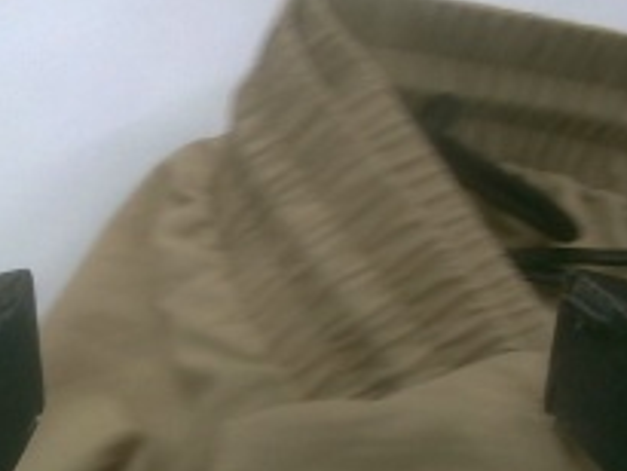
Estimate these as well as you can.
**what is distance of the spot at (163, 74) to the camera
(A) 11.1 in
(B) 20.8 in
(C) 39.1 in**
(A) 11.1 in

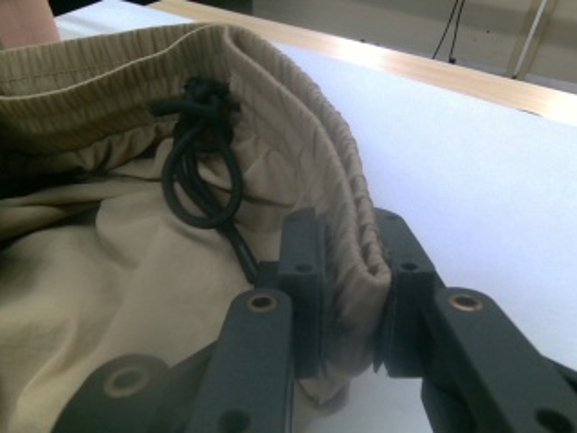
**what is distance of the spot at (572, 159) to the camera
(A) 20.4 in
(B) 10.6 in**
(B) 10.6 in

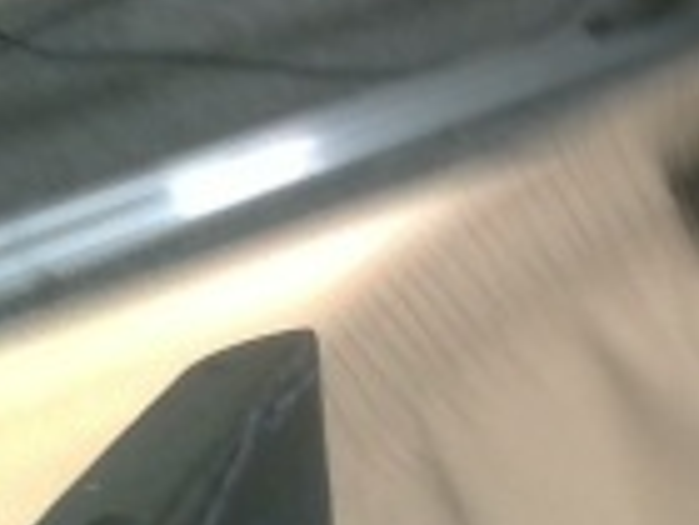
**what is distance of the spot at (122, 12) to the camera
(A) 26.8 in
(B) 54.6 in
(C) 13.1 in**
(B) 54.6 in

